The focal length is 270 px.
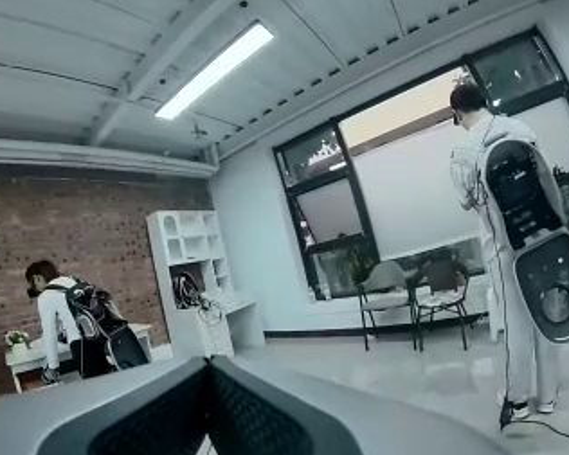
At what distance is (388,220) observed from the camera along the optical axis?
315.3 cm

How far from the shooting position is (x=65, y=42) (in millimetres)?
1280

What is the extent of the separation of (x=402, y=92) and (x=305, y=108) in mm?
1116

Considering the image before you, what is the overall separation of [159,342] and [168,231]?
1310 millimetres

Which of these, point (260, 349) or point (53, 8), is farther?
point (260, 349)

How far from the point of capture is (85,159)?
7.212 ft

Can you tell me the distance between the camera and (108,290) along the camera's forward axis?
2393 millimetres

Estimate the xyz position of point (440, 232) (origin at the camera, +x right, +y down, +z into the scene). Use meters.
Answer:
(1.675, 0.056, 2.904)

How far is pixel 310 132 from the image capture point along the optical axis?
3.443 metres

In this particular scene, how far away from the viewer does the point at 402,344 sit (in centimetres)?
250.3

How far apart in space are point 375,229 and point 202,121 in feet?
7.910

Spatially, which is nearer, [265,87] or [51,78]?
[51,78]

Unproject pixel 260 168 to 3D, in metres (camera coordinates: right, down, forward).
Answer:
(-0.316, -0.820, 3.736)

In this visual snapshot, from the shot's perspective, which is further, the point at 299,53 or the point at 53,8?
the point at 299,53

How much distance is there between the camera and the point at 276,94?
302.8 centimetres

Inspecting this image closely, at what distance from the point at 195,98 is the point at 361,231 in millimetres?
2343

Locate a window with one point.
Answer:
[422, 175]

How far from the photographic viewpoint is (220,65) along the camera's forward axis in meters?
1.743
